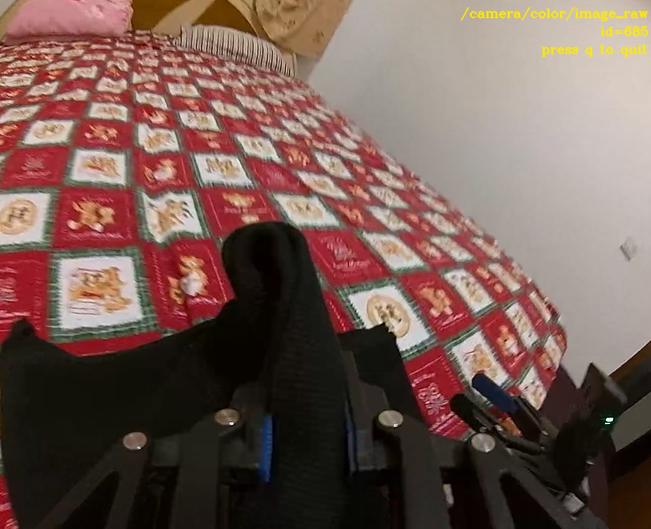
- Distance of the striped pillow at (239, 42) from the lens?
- Around 111.1 centimetres.
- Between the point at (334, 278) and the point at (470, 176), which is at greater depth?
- The point at (470, 176).
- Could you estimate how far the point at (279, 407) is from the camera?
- Around 8.3 centimetres.
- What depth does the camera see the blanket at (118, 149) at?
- Around 32.8 centimetres.
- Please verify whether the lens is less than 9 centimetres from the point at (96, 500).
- Yep.
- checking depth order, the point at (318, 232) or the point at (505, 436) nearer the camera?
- The point at (505, 436).
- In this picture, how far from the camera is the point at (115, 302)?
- Around 20.4 centimetres.
